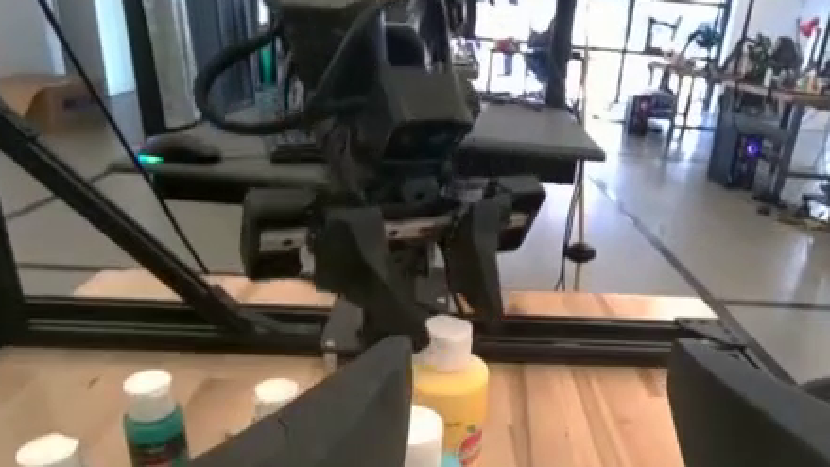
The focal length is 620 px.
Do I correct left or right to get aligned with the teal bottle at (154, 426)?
I'm going with left.
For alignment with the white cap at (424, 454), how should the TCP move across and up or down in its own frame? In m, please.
Move 0.038m left and 0.095m down.
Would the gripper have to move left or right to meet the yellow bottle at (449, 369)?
The yellow bottle at (449, 369)? left.
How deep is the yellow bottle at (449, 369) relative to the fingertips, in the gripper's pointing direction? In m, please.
Something like 0.197m.
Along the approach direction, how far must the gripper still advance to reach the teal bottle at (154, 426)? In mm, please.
The teal bottle at (154, 426) is 222mm ahead.
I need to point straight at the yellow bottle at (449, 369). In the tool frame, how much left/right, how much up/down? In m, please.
Move 0.034m left and 0.101m down.
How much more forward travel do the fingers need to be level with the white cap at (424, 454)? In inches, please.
4.5in or so.
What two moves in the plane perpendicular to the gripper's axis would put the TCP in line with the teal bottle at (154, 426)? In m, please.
Shift 0.217m left and 0.154m down.
